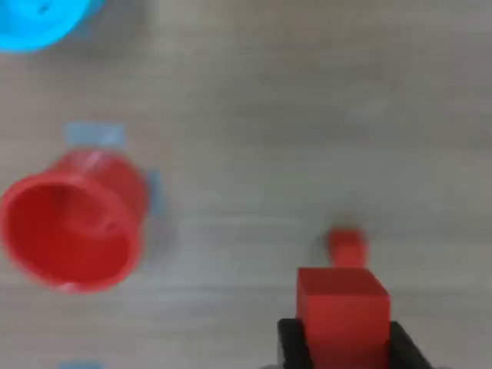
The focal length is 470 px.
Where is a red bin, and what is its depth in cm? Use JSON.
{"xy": [72, 217], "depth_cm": 38.3}
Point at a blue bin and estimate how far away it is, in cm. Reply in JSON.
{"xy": [33, 24], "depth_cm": 31.4}
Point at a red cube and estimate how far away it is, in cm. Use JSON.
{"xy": [344, 304], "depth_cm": 14.0}
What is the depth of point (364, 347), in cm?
14.0
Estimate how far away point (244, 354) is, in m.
0.46
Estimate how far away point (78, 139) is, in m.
0.36
